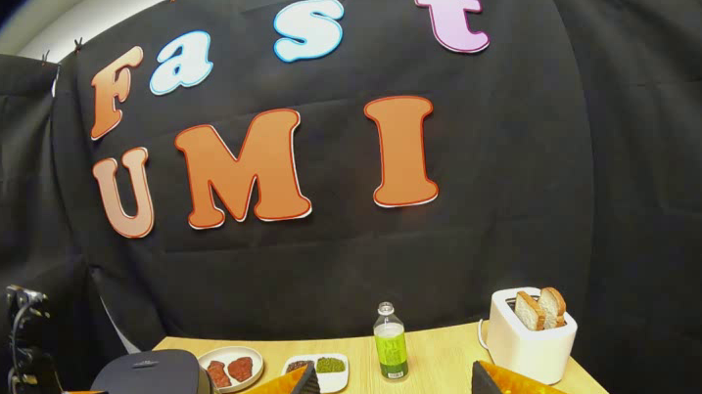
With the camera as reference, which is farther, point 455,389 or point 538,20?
point 538,20

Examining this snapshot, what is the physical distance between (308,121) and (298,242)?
0.358m

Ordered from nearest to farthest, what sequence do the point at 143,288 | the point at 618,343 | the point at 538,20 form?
the point at 618,343 → the point at 538,20 → the point at 143,288

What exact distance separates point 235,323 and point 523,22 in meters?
1.380

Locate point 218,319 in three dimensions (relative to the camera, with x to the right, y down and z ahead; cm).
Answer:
(-42.8, 41.7, 85.5)

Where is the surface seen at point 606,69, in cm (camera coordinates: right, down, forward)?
(70.7, -45.4, 61.1)

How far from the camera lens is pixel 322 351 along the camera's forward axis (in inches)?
28.68

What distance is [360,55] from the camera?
2.514 ft

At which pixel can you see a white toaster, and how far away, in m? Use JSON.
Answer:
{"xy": [530, 336], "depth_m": 0.410}

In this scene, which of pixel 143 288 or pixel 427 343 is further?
pixel 143 288

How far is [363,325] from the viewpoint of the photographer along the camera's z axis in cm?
82.4

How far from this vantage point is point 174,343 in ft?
2.709

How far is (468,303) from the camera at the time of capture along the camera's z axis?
0.804m

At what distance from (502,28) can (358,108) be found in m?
0.528

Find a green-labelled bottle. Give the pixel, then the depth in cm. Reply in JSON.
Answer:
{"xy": [390, 342], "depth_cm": 55.2}

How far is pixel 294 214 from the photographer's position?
0.805 metres

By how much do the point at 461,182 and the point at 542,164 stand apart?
0.255m

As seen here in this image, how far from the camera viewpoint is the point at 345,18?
2.491ft

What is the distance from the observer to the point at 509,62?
0.743 meters
